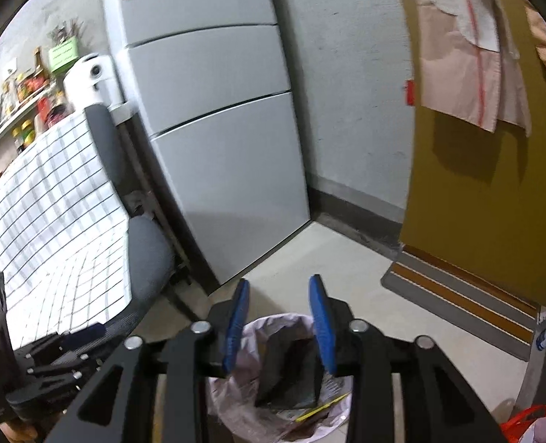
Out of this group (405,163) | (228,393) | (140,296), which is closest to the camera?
(140,296)

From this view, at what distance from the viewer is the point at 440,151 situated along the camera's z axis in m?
0.46

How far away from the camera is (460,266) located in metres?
0.59

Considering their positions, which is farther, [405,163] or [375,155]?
[375,155]

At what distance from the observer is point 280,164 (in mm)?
811

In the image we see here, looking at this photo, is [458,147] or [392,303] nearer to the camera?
[458,147]

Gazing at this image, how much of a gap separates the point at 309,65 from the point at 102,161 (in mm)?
742

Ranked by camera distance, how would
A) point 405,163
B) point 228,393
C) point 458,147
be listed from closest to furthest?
point 228,393 → point 458,147 → point 405,163

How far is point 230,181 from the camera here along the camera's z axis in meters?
0.70

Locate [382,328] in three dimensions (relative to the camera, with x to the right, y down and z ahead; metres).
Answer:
(0.342, 0.332, 0.588)

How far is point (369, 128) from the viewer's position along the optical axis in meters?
0.67

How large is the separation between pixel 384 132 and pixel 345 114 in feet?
0.51

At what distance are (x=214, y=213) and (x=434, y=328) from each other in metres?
0.81

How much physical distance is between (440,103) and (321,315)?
0.48 metres

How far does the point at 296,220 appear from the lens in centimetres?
99.1

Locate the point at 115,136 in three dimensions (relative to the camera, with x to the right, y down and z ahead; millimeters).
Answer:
(-417, -230, 461)

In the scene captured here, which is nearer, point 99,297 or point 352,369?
point 352,369

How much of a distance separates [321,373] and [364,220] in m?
0.70

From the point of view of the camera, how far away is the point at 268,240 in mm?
922

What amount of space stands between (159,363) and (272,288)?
77.9 cm

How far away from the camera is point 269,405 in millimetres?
279

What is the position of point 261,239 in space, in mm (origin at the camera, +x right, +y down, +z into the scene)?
(-45, 72, 892)

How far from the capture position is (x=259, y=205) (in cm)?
81.7
